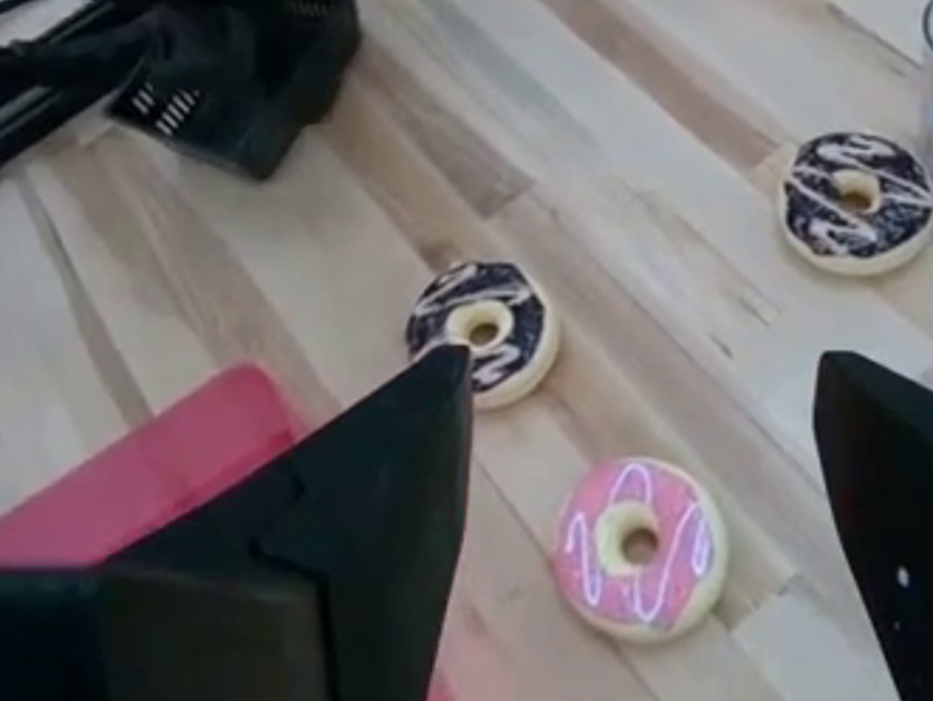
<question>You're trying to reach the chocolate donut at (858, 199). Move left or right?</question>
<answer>Right.</answer>
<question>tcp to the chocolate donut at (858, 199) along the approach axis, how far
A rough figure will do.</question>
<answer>38 cm forward.</answer>
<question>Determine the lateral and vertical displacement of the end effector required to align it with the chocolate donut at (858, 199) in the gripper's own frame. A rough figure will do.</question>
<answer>You'd move 15 cm right and 10 cm down.</answer>
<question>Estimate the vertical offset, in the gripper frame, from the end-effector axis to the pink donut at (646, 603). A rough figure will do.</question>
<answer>You'd move 24 cm down.</answer>
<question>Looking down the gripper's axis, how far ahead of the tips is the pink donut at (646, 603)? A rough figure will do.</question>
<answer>The pink donut at (646, 603) is 23 cm ahead.</answer>
